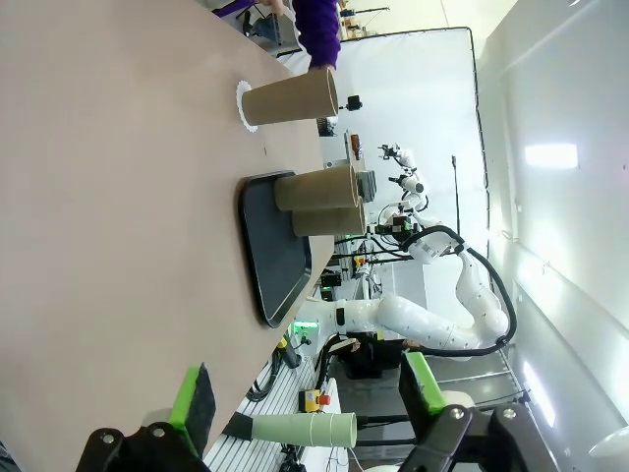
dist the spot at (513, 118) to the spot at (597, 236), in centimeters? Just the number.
181.8
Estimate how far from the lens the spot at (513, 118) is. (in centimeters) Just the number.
326.4
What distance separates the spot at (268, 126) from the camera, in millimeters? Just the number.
710
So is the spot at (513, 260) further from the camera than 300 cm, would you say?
Yes
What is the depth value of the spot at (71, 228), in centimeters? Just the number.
23.6
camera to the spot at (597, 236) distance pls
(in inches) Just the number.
78.1
